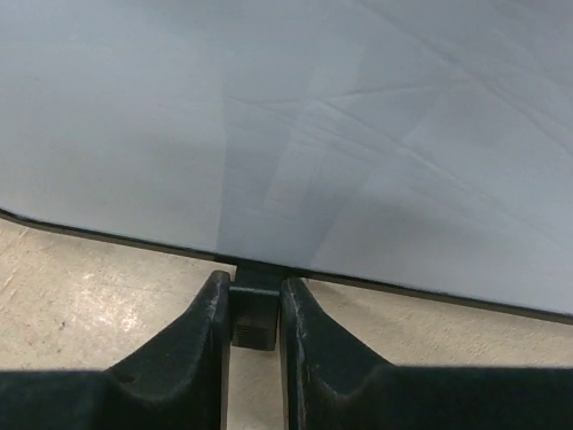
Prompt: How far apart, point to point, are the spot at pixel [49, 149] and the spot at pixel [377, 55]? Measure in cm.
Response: roughly 6.8 cm

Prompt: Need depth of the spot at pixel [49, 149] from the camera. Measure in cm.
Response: roughly 9.9 cm

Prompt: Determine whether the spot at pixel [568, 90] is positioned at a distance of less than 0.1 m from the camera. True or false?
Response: true

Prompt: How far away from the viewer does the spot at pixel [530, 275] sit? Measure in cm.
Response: roughly 11.5 cm

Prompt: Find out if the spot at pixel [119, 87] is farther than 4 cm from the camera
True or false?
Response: true

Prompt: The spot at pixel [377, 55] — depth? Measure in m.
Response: roughly 0.069 m

